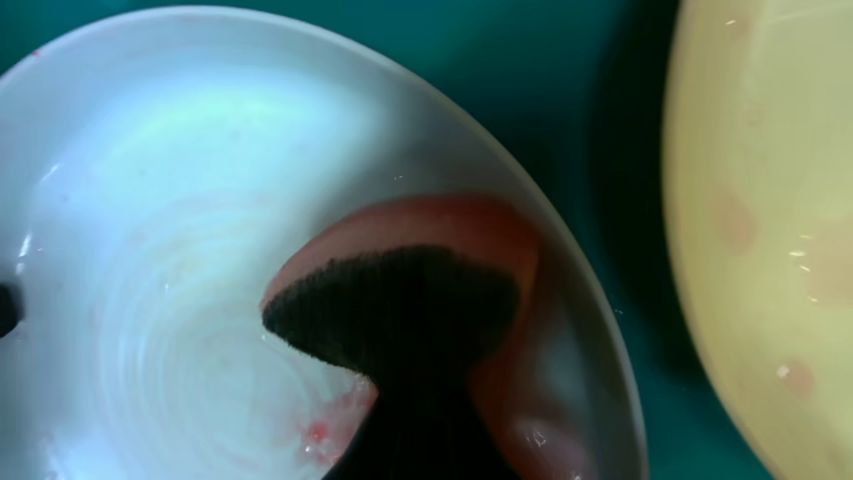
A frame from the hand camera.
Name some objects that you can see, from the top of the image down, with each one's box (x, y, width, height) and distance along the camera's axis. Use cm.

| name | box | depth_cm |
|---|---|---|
| yellow plate | [665, 0, 188, 480] | 8.2 |
| white plate | [0, 7, 645, 473] | 11.3 |

